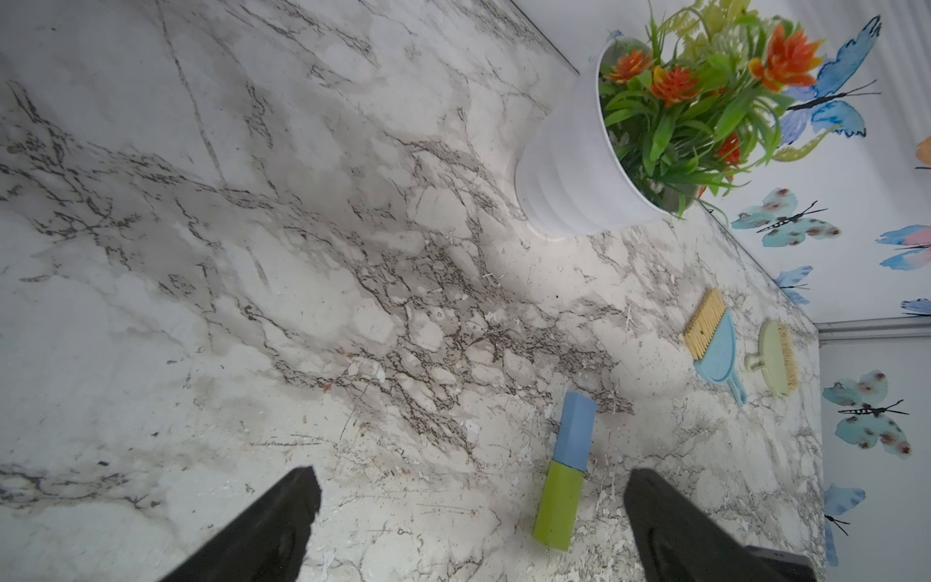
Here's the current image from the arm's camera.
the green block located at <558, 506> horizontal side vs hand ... Right
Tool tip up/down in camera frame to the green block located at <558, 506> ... Down
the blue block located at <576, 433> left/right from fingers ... 3.8in to the right
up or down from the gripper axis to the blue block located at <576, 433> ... Down
